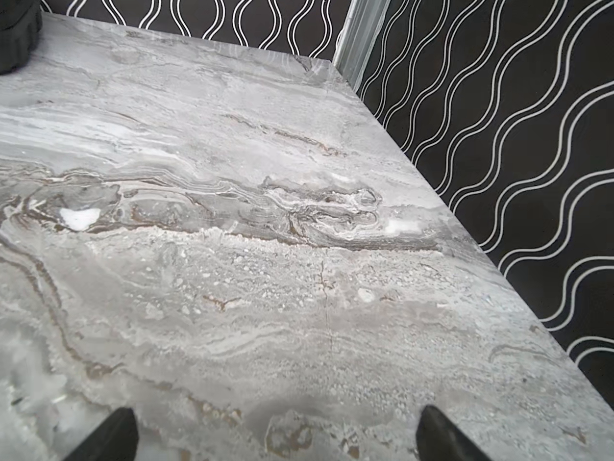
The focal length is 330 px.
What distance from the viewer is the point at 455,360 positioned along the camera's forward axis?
19.7 cm

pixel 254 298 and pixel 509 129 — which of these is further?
pixel 509 129

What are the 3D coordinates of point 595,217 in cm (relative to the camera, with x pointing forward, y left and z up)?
(26.4, -21.1, 0.8)

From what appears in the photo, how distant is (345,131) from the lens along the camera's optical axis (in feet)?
1.186

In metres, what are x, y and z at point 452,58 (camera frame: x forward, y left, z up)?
(0.385, -0.158, 0.177)

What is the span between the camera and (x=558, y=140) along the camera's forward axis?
0.287 m

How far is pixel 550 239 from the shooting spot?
29.2 cm

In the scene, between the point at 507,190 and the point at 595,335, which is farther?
the point at 507,190

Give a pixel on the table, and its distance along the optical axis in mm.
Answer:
(230,258), 195 mm

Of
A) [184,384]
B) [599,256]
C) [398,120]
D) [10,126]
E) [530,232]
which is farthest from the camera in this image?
[398,120]

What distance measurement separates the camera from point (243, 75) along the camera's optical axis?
38.1 centimetres

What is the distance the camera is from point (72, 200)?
0.186m

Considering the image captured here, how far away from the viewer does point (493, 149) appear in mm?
340

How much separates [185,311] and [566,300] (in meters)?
0.293

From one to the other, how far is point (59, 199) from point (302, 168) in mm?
178

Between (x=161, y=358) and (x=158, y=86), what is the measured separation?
257 mm

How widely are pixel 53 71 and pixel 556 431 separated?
0.431 m

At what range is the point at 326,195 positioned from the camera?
0.887 ft
